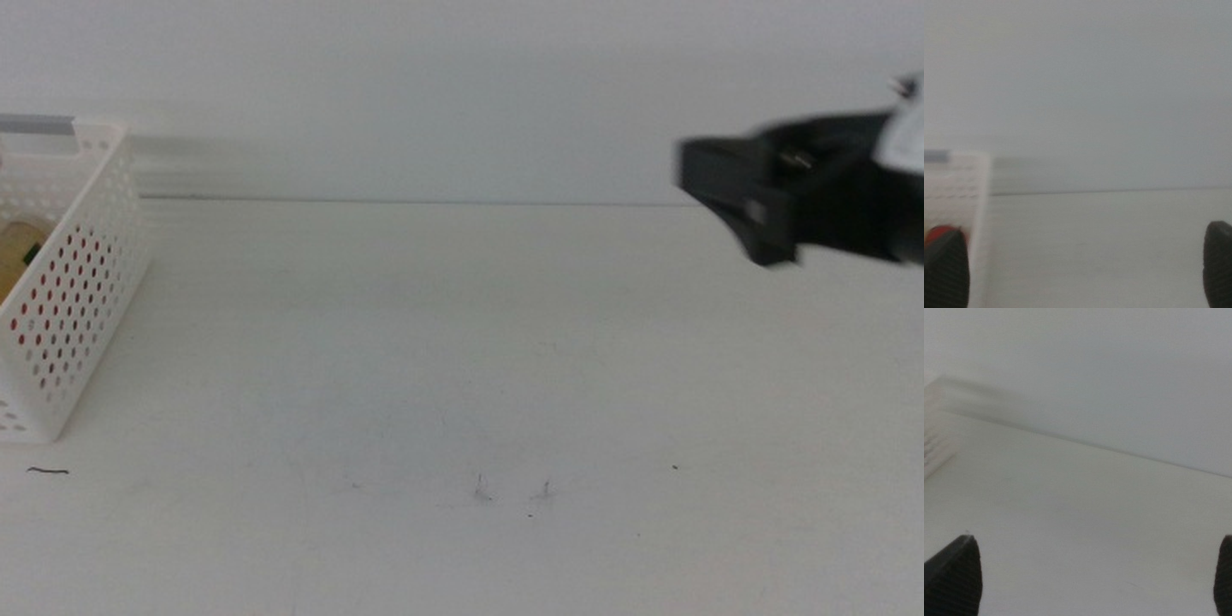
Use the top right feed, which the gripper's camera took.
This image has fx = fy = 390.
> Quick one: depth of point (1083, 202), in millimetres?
The camera is separated from point (1083, 202) by 662 millimetres.
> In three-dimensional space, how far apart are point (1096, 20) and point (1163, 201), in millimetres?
The 3D distance between point (1096, 20) and point (1163, 201) comes to 331 millimetres.
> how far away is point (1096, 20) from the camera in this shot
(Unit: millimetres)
The image puts point (1096, 20) at a depth of 507 millimetres.
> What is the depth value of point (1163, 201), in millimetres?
The distance from the camera to point (1163, 201) comes out to 673 millimetres.
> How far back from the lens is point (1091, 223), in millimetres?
Relative to the camera, point (1091, 223) sits at a depth of 622 millimetres.
